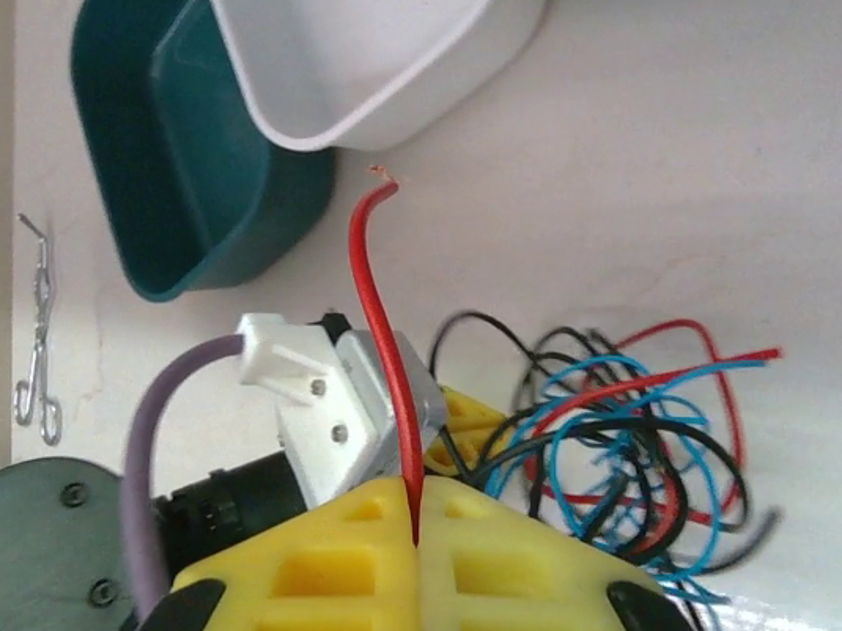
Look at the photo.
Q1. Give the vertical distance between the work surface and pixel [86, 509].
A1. about 19.9 cm

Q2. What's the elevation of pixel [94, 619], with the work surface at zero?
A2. about 20.3 cm

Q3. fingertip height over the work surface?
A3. about 20.1 cm

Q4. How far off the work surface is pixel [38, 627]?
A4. about 21.3 cm

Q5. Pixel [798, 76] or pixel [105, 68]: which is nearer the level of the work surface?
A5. pixel [798, 76]

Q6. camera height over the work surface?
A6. about 27.7 cm

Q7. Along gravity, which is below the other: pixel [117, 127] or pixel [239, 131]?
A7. pixel [239, 131]

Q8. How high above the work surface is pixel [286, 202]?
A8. about 4.3 cm

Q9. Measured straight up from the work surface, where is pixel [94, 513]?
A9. about 19.8 cm

